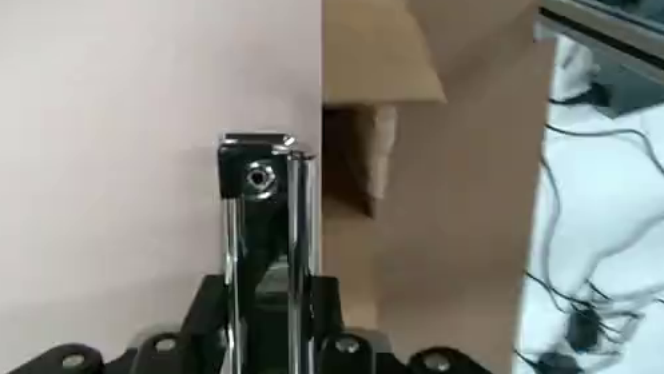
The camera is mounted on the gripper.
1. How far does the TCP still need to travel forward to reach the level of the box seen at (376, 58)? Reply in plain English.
About 0.242 metres, forward only.
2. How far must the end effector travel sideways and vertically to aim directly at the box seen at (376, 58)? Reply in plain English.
Approximately 0.060 metres to the right and 0.078 metres up.
